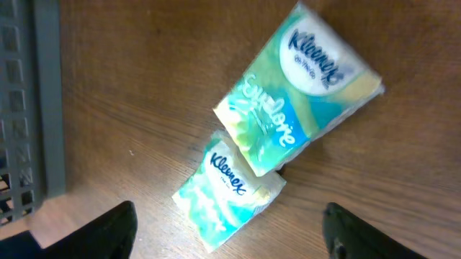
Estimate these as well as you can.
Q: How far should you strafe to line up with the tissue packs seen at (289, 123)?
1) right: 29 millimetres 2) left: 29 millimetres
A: 1
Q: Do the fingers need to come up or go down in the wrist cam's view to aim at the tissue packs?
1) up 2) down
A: 1
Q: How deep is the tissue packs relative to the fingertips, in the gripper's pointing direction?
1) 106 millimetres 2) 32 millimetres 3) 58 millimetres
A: 2
